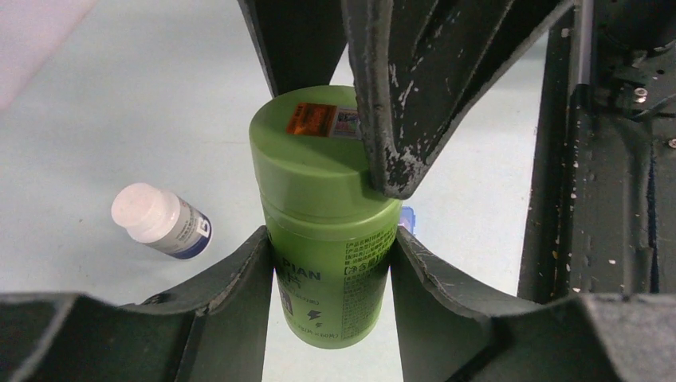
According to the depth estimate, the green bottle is 0.10 meters from the camera.
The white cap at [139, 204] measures 0.04 meters across.
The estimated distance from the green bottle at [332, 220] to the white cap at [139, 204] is 0.24 meters.
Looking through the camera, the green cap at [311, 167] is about 0.09 meters away.
